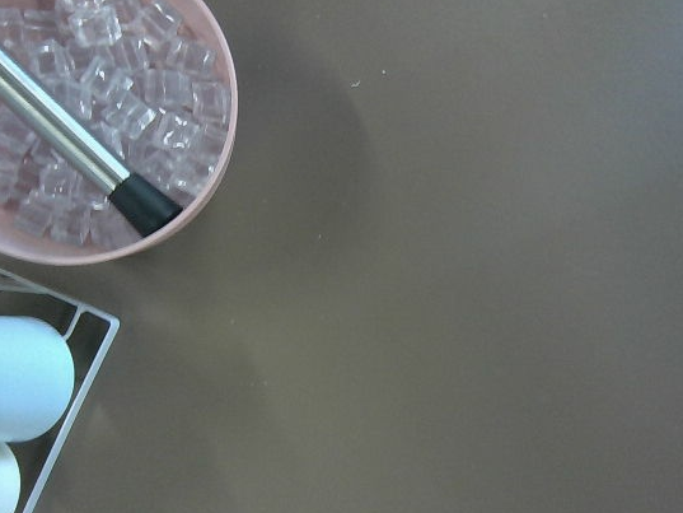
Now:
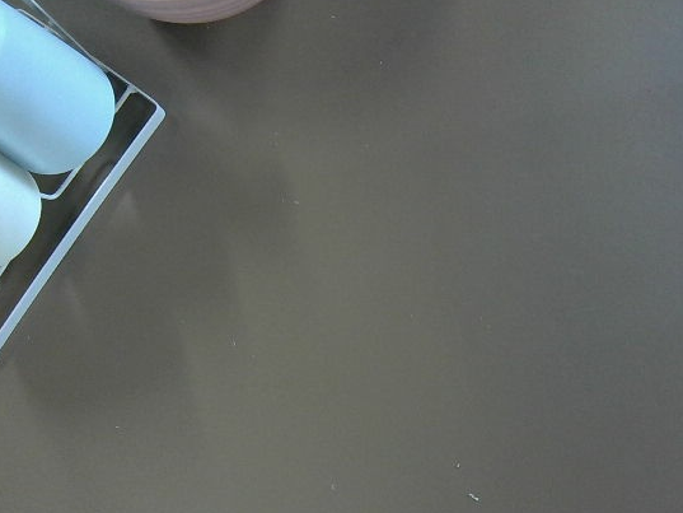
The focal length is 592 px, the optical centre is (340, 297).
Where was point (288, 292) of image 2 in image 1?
[272, 472]
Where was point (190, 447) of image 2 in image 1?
out of view
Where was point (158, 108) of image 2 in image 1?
[112, 323]
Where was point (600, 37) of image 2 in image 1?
[518, 173]
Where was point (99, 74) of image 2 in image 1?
[50, 333]
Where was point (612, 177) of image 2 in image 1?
[554, 303]
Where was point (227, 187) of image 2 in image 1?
[194, 382]
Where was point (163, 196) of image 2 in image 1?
[133, 402]
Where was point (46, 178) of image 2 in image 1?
hidden
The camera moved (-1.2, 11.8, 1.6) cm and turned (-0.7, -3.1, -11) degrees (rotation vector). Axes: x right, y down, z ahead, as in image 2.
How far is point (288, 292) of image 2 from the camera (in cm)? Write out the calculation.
In image 1: (272, 472)
Lens distortion: small
Corrected for the turn = (272, 472) rotated by (0.7, 3.1, 11) degrees = (273, 450)
Shift in y = 450 − 292 = 158 px
Pixels from centre = 450 − 297 = 153 px
Depth = (focal length × move down − pixels from centre × move ahead) ÷ shift = (592 × 11.8 − 153 × 1.6) ÷ 158 = (6985.6 − 244.8) ÷ 158 = 6740.8 ÷ 158 = 42.7 cm
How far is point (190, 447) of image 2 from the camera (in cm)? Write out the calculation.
In image 1: out of view, so can't triangulate
Estimated depth ≈ 42.2 cm
